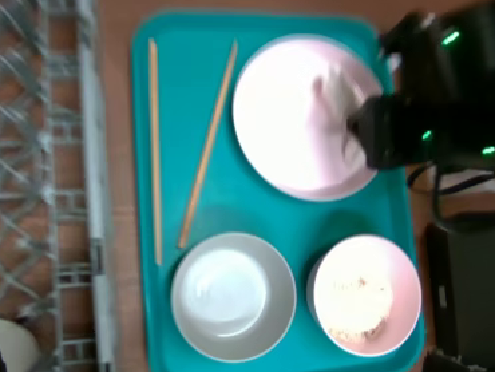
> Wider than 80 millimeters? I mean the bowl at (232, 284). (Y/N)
Y
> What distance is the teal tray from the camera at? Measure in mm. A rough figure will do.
472 millimeters
